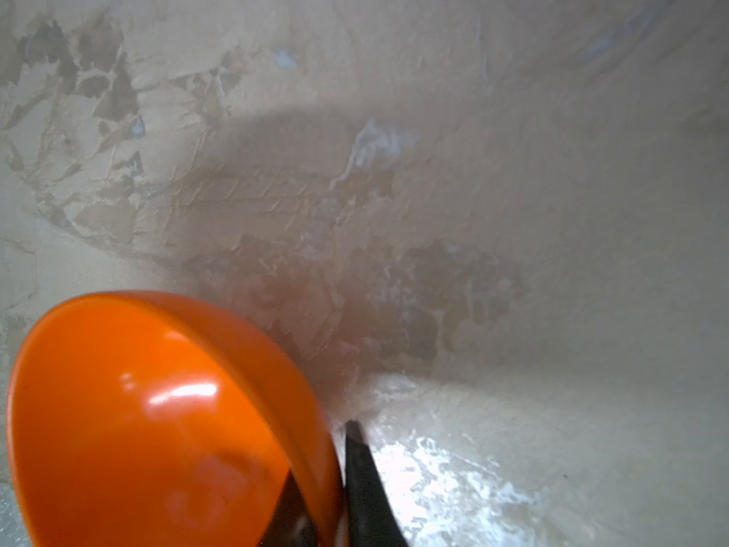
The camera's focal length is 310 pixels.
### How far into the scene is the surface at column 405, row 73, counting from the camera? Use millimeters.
About 104 mm.

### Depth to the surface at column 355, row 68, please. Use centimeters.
10.7 cm, roughly.

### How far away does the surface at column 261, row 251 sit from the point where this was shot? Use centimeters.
Roughly 12.3 cm from the viewpoint.

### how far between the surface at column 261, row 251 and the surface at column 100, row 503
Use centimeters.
Looks like 10.5 cm.

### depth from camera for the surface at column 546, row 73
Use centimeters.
Close to 9.6 cm.

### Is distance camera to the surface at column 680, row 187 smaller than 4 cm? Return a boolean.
false

